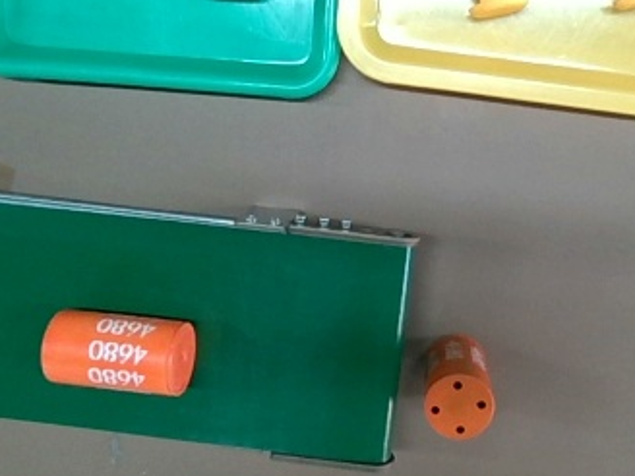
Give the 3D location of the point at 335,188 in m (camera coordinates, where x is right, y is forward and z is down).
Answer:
(0.014, 0.532, -0.034)

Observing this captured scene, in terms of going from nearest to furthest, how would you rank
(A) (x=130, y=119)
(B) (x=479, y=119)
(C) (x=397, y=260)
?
(C) (x=397, y=260) → (B) (x=479, y=119) → (A) (x=130, y=119)

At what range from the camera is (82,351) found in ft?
1.545

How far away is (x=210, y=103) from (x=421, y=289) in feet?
0.647

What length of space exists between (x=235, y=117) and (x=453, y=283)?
19.3 cm

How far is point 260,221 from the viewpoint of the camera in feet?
1.660

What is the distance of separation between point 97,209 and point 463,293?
9.96 inches

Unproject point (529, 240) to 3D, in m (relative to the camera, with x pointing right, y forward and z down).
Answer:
(0.150, 0.518, 0.002)

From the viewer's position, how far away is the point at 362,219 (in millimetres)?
533

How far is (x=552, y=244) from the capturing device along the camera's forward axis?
51.6 centimetres

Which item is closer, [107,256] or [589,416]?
[107,256]

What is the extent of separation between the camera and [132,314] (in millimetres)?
496

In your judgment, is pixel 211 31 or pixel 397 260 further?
pixel 211 31

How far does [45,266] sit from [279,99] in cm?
18.8

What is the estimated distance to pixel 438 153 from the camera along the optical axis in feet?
1.692

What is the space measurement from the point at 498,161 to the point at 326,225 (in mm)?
128

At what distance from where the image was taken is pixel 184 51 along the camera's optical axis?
528mm

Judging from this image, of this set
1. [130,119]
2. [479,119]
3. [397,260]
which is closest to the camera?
[397,260]

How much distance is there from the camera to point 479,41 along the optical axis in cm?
49.8

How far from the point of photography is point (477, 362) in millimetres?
478

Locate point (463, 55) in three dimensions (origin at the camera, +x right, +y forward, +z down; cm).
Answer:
(9.9, 49.9, -12.3)

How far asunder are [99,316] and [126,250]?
45 millimetres
